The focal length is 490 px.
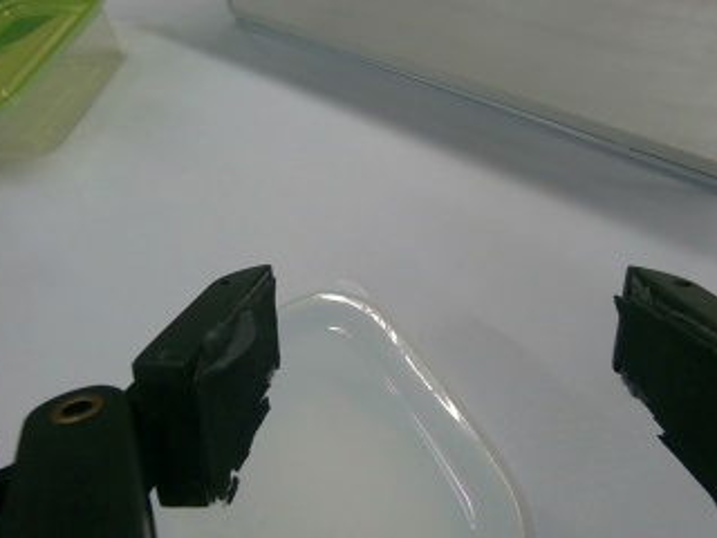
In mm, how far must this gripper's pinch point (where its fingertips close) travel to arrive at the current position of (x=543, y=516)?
115

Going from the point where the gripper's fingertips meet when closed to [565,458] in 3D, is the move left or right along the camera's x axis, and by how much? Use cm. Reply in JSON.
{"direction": "right", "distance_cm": 6.0}

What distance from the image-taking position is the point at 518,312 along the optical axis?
217mm

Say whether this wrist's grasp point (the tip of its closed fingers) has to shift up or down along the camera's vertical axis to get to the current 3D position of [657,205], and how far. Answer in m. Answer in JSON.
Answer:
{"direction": "up", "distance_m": 0.038}

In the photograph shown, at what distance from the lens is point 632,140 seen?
24.0cm

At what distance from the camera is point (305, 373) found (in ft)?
0.75

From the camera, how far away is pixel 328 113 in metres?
0.33

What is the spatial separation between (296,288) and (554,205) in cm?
14.0

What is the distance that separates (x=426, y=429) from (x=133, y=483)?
16.1cm

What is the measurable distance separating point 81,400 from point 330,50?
34.2 cm

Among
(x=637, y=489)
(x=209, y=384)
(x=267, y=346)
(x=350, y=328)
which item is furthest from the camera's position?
(x=350, y=328)

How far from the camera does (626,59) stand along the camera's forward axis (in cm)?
26.7

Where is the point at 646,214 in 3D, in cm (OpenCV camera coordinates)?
(14.2, -2.7, 22.7)

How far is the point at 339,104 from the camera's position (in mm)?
330

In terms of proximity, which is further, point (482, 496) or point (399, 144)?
point (399, 144)

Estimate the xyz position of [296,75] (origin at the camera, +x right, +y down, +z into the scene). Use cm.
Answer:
(-4.4, -14.1, 35.9)

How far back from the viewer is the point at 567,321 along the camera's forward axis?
0.21 meters

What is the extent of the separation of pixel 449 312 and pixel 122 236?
8.15 inches

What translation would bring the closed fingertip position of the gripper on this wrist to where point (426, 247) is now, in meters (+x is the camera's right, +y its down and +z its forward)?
(0.016, -0.017, 0.139)

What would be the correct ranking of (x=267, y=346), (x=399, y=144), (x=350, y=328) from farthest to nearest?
(x=399, y=144), (x=350, y=328), (x=267, y=346)

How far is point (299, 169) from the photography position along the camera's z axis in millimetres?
305

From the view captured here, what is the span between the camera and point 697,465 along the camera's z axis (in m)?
0.07

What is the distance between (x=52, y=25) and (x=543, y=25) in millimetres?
353

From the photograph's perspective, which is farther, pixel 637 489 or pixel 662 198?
pixel 662 198

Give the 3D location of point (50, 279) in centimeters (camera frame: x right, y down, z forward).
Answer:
(-18.0, 0.6, 30.4)

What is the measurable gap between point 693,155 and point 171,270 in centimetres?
28.1

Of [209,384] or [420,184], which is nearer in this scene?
[209,384]
